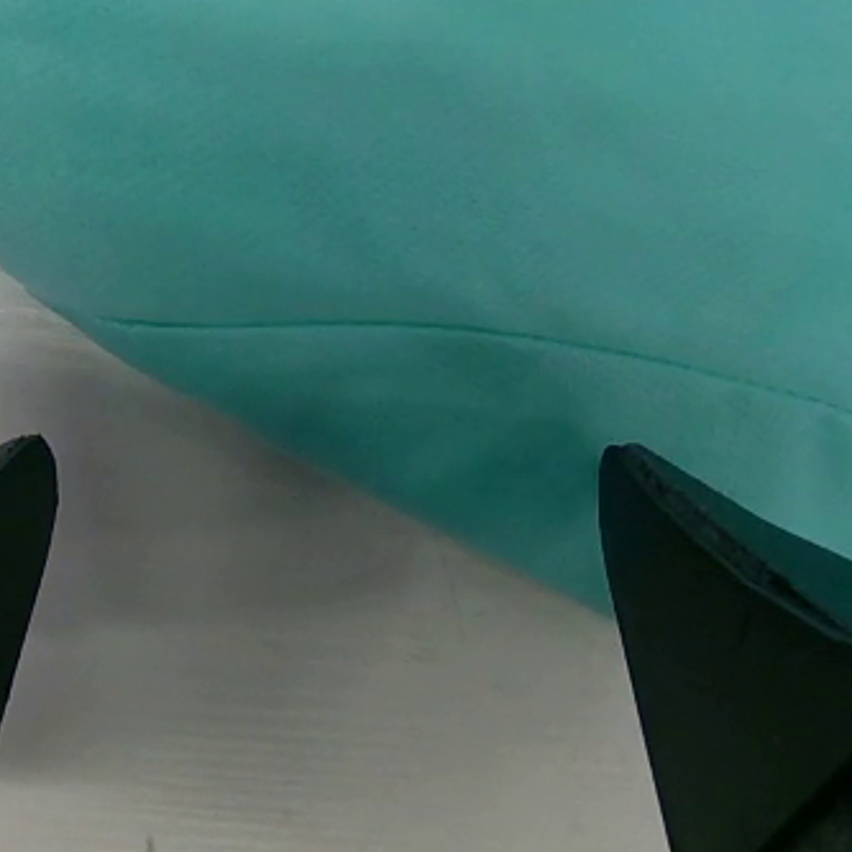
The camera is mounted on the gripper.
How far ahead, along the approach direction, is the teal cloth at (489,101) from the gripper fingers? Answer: 0.04 metres
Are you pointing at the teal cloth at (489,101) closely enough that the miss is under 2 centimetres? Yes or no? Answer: No
